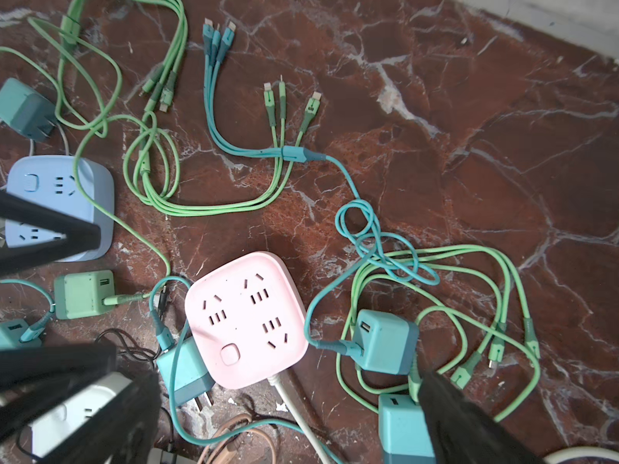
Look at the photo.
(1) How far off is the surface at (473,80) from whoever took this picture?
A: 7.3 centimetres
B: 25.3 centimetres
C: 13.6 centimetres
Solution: B: 25.3 centimetres
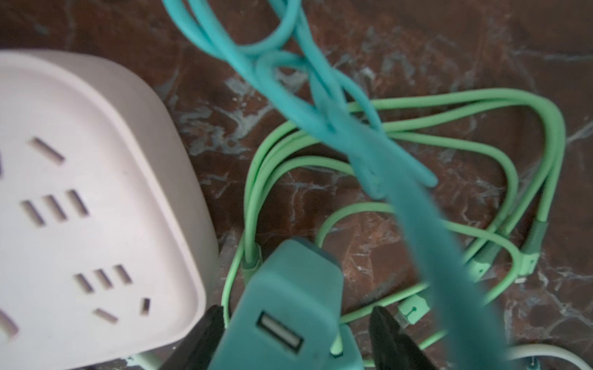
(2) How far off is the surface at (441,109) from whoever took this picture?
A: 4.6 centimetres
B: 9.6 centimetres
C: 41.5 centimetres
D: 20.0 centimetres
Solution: B: 9.6 centimetres
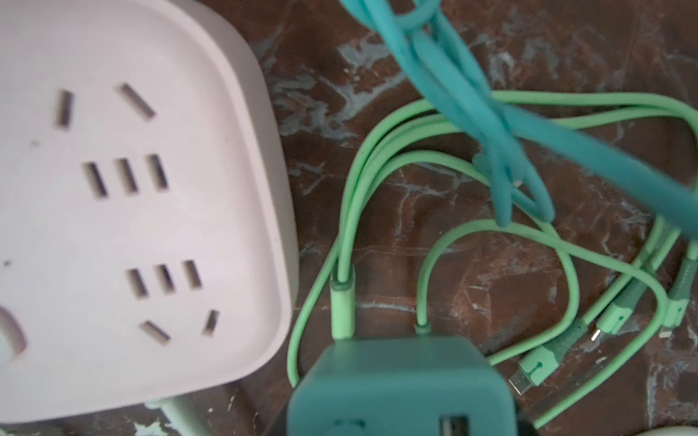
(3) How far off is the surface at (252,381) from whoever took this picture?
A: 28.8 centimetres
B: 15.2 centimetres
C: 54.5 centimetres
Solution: B: 15.2 centimetres
